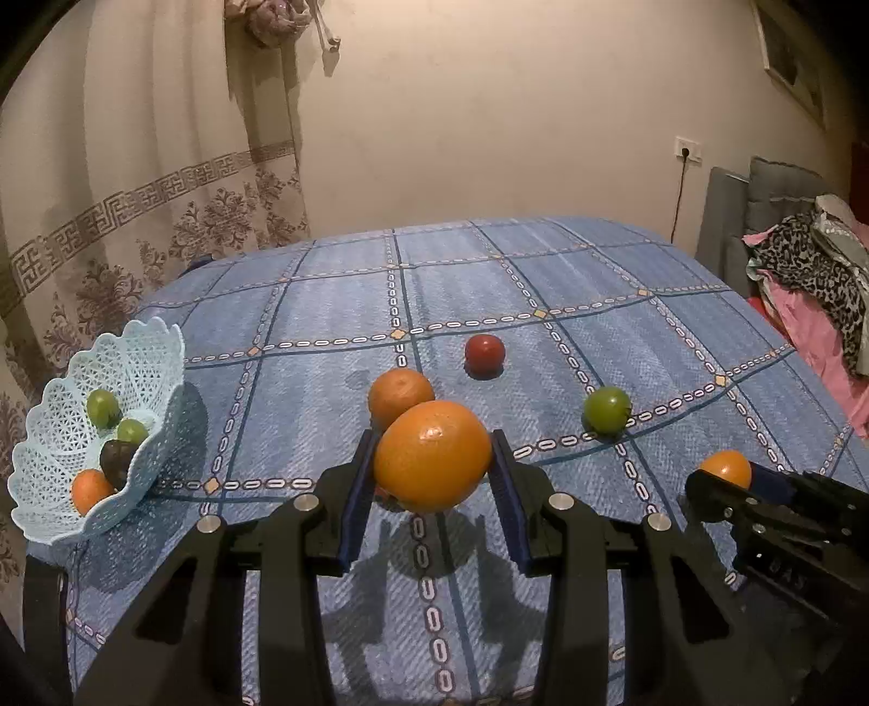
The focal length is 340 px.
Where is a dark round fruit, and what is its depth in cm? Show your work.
Location: (484, 351)
Endpoints: (465, 354), (505, 354)
Size in the image = 505 - 465 = 40 px
Physical size ≈ 2.8 cm
Distance = focal length × physical size / size in the image = 340 × 2.8 / 40 = 23.8 cm
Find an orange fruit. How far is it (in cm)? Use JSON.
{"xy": [433, 456], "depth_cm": 9.9}
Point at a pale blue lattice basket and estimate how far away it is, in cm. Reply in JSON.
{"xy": [158, 369], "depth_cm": 21.6}
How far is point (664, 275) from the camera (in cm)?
32.7
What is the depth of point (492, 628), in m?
0.110
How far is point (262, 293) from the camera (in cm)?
33.7
